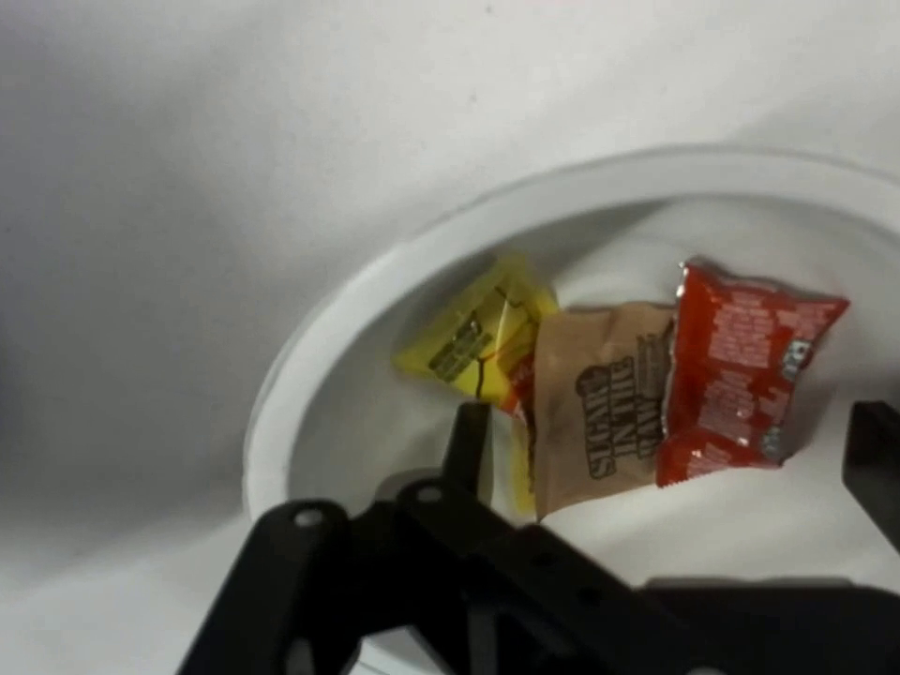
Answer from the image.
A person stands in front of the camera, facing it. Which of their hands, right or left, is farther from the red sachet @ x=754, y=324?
right
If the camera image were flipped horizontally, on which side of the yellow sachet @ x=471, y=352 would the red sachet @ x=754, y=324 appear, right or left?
left
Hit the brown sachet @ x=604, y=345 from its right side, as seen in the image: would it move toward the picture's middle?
yes
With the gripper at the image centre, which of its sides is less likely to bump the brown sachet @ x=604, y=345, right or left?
left
